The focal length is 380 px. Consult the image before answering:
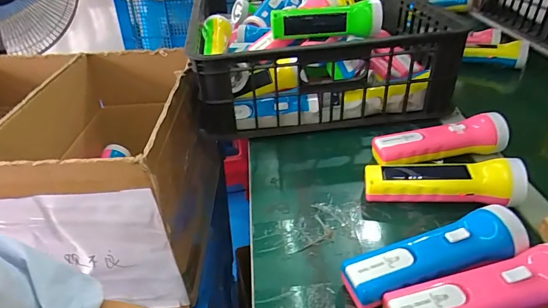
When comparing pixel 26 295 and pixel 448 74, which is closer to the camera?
pixel 26 295

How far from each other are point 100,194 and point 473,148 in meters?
0.455

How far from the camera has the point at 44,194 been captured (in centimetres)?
42.0

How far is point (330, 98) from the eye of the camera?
59.4 cm

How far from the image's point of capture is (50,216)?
437mm

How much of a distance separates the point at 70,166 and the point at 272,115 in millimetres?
280

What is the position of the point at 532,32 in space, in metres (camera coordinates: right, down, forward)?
(0.569, -0.267, 0.858)

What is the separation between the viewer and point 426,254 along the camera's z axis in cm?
34.0

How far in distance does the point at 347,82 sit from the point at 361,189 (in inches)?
6.62

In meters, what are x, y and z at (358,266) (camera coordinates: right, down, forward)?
(0.074, 0.099, 0.338)

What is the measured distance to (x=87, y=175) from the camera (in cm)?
40.8

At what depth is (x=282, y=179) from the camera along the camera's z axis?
0.505m

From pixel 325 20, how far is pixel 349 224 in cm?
33.4

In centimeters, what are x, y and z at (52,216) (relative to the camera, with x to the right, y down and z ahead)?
(-25.8, 7.3, 43.7)

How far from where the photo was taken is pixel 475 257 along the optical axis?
0.342 m

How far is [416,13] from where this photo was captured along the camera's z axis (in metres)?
0.636

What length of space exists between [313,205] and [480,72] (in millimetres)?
532

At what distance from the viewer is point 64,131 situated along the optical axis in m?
0.653

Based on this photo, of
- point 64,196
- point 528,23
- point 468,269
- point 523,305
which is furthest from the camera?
point 528,23

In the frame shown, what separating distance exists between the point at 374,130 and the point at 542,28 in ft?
1.817

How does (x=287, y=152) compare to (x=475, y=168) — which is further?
(x=287, y=152)

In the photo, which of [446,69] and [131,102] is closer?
[446,69]

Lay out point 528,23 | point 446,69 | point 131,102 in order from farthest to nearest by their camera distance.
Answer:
point 528,23 → point 131,102 → point 446,69
